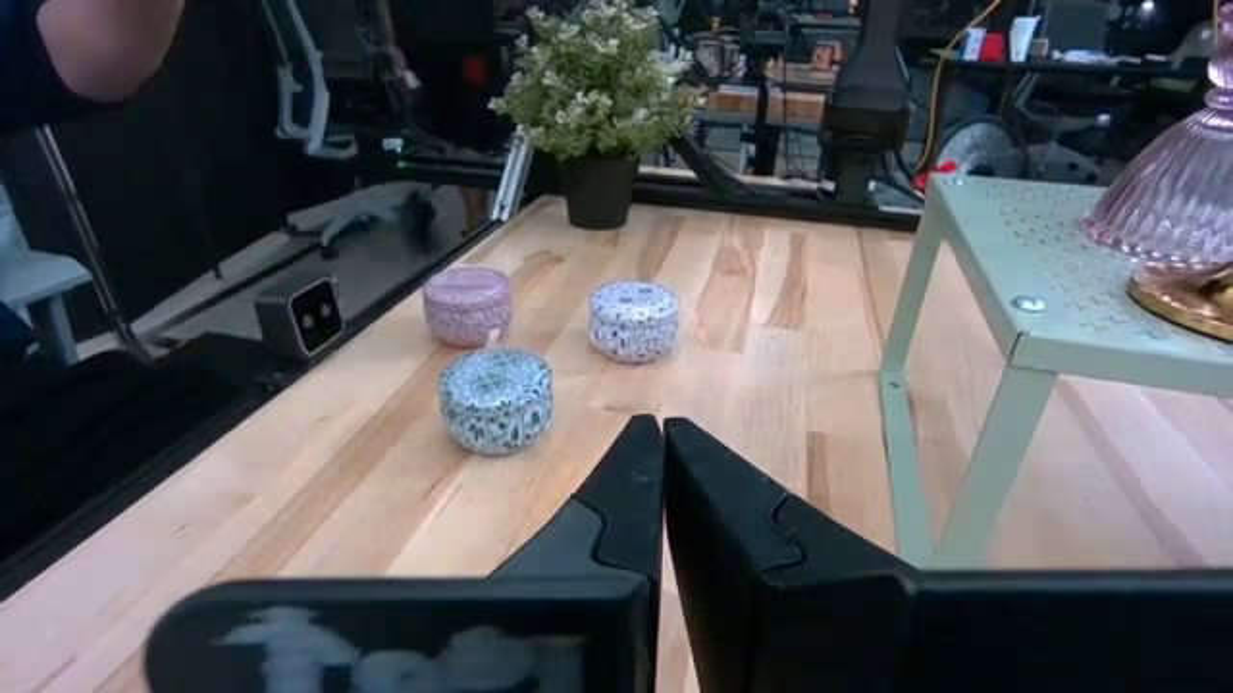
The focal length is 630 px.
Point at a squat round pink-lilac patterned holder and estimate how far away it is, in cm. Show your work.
Position in the image: (469, 297)
Opposite edges: (424, 308), (511, 308)
Size in pixels = 511 - 424 = 87 px
True size ≈ 5.9 cm
Depth = focal length · true size / size in pixels = 630 · 5.9 / 87 = 42.7 cm
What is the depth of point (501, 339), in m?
0.464
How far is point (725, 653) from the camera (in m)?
0.074
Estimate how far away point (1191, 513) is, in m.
0.319
